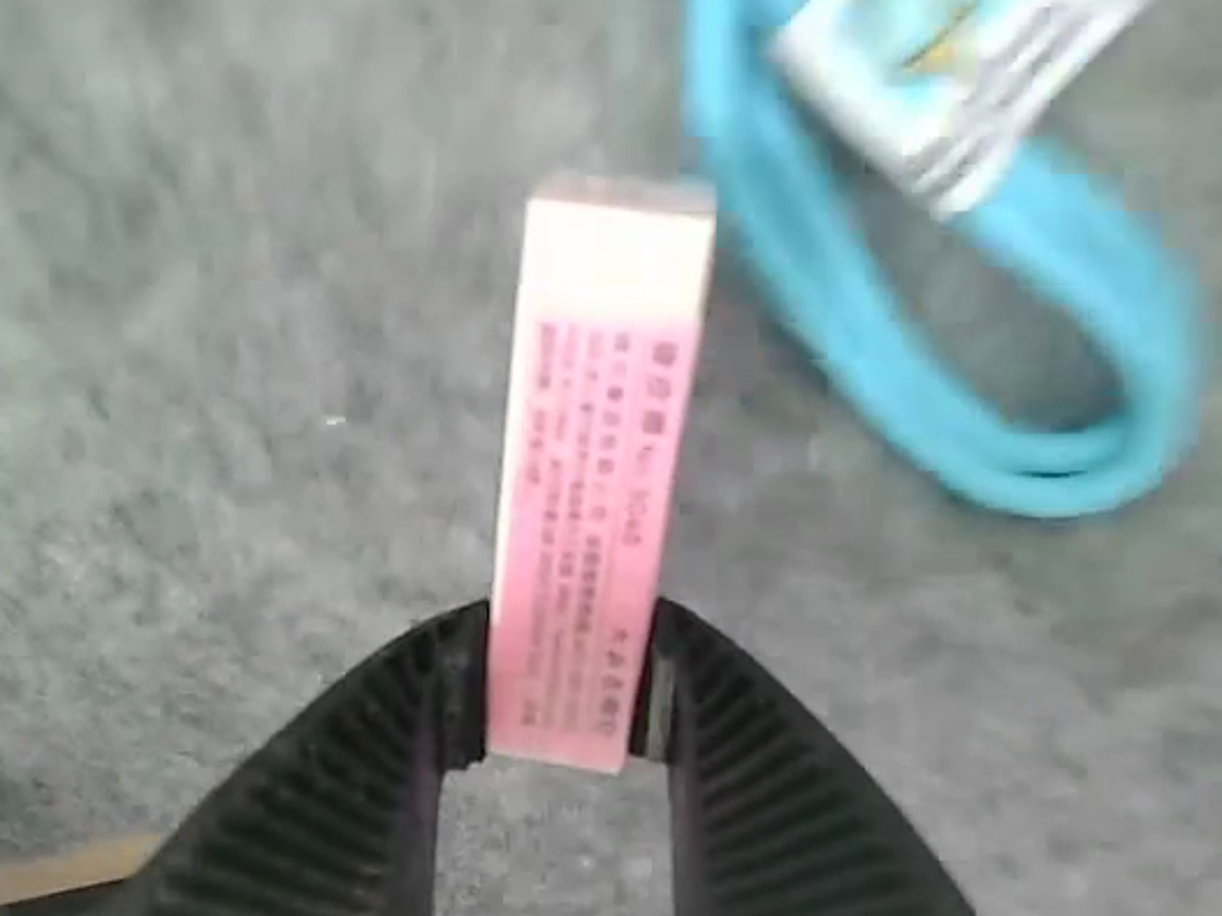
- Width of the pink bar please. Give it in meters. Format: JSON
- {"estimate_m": 0.018}
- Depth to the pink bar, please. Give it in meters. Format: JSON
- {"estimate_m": 0.113}
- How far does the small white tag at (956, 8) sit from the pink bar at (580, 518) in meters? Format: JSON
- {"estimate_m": 0.068}
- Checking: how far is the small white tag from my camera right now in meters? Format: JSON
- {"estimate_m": 0.112}
